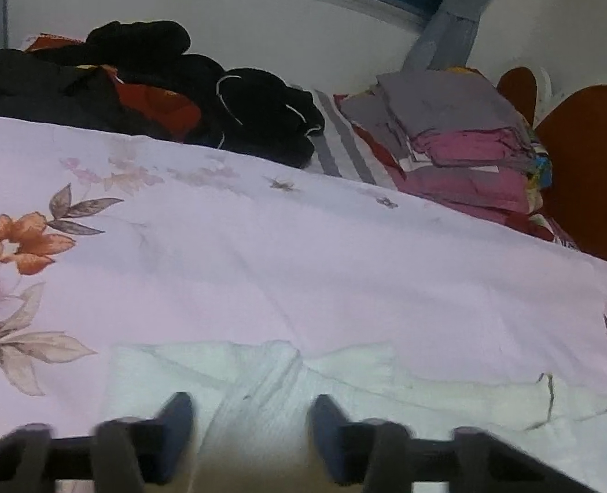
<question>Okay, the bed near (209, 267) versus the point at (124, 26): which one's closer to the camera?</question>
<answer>the bed near (209, 267)</answer>
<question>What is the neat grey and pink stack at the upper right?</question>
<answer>It is a pile of folded cloth or clothes.</answer>
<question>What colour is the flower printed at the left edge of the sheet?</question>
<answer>The flower is orange.</answer>
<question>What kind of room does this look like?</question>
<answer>A bedroom</answer>
